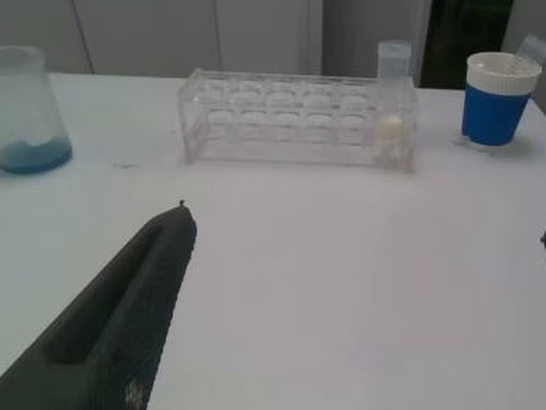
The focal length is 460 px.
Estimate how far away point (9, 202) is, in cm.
42.3
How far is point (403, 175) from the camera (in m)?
0.476
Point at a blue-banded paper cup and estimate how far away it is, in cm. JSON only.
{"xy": [497, 94], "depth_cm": 47.7}
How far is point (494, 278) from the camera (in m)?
0.360
